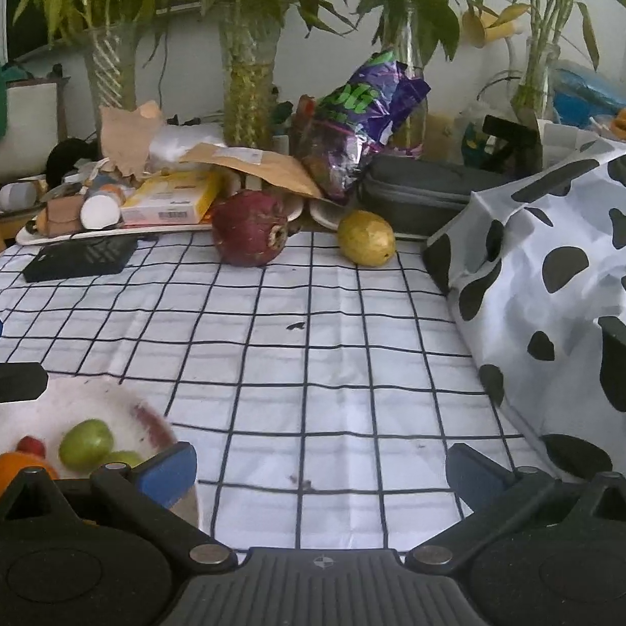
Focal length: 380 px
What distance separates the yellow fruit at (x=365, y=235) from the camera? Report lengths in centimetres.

Around 35.4 centimetres

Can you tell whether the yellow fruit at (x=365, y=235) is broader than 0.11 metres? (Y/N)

N

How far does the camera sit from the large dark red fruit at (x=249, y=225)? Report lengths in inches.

Around 13.0 inches

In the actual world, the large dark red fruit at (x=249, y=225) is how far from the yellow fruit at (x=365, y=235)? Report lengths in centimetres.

Around 11.1 centimetres

